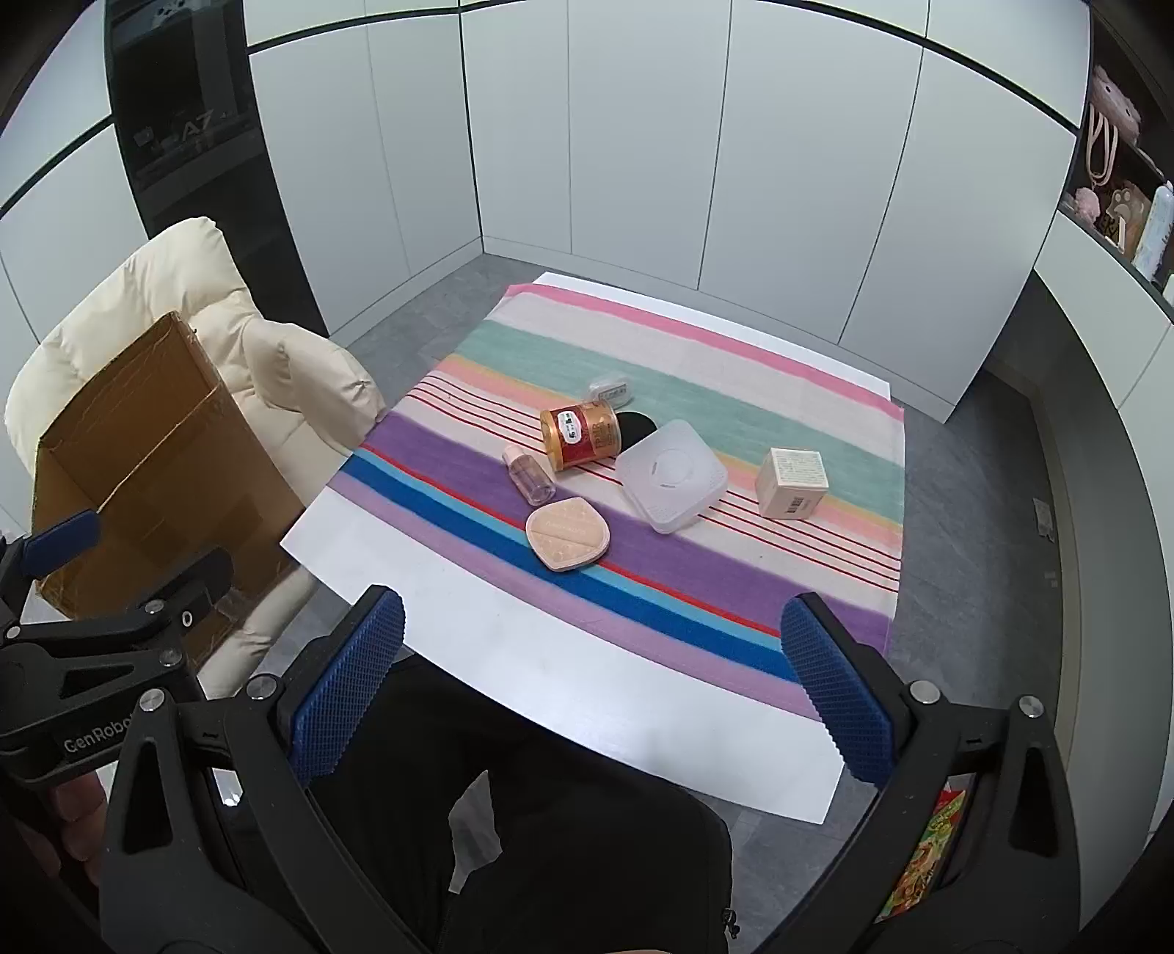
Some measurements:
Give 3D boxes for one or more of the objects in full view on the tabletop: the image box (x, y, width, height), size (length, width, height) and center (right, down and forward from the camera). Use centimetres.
white small box: [756, 448, 73, 72]; [5.4, 4.4, 4.9]; [18.4, 1.1, 38.3] cm
translucent plastic container: [616, 420, 113, 114]; [7.9, 7.6, 4.5]; [7.2, 0.6, 39.0] cm
orange canister: [539, 401, 82, 70]; [6.6, 4.2, 5.3]; [-0.6, -3.2, 41.3] cm
clear plastic bottle: [502, 444, 54, 63]; [6.1, 2.6, 2.2]; [-5.5, 0.0, 41.0] cm

